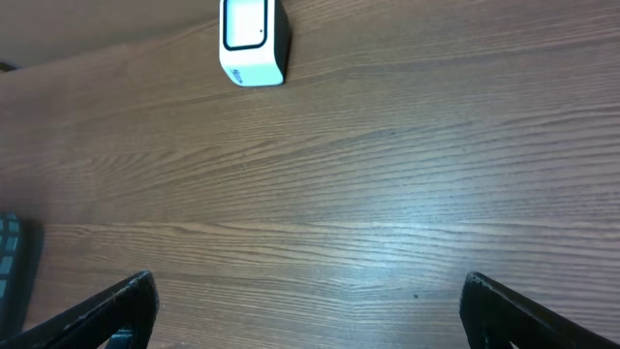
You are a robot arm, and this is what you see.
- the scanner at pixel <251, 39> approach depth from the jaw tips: 0.403 m
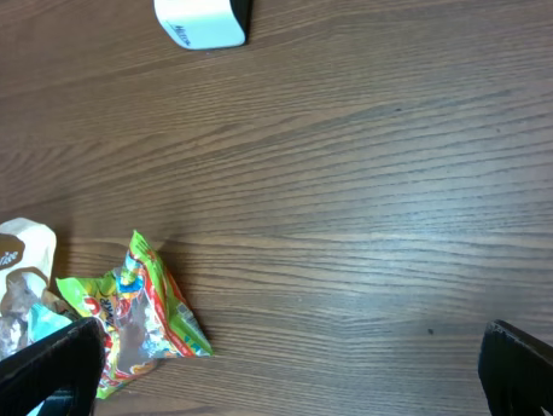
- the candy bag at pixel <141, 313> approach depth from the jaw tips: 0.217 m
